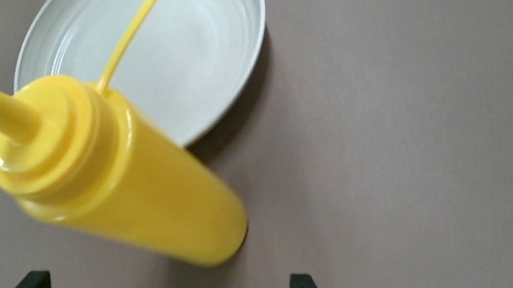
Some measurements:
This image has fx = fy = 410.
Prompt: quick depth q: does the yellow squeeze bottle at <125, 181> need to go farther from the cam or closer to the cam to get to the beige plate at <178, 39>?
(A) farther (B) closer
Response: A

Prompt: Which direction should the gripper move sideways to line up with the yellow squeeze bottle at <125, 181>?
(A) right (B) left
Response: B

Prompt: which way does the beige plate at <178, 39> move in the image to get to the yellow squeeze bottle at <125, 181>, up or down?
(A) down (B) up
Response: A

